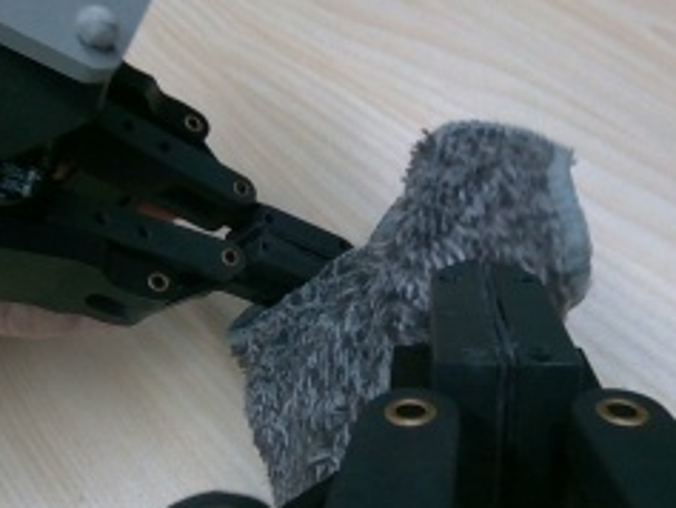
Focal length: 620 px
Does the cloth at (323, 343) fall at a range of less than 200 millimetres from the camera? yes
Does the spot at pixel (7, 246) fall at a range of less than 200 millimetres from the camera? yes
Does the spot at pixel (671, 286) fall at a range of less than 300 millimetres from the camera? yes
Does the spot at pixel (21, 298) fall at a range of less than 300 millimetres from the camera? yes
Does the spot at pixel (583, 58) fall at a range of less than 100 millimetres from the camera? no
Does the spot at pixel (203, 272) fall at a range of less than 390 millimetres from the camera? yes
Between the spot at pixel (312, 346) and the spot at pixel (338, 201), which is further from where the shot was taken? spot at pixel (338, 201)
